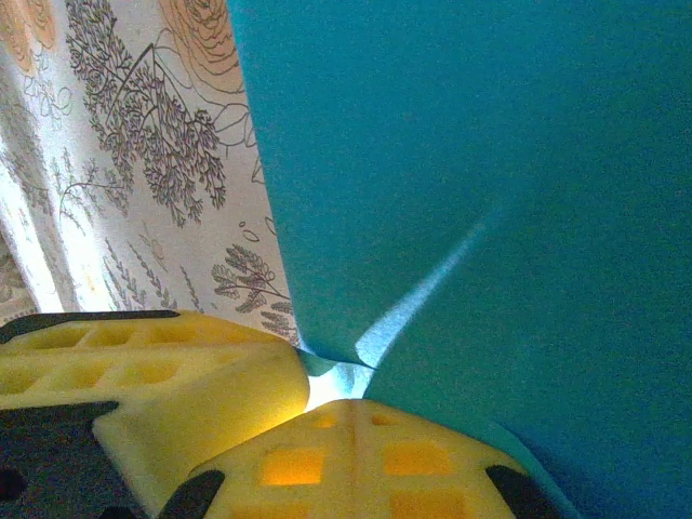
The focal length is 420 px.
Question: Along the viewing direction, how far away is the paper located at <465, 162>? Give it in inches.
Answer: approx. 2.1 inches

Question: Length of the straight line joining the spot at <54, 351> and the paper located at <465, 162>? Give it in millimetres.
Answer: approx. 88 millimetres

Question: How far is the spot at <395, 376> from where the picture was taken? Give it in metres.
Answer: approx. 0.079 metres

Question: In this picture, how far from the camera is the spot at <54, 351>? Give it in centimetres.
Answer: approx. 8.6 centimetres

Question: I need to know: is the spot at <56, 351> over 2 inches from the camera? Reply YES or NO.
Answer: YES

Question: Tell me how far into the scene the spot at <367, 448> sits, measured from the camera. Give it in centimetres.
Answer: approx. 6.9 centimetres

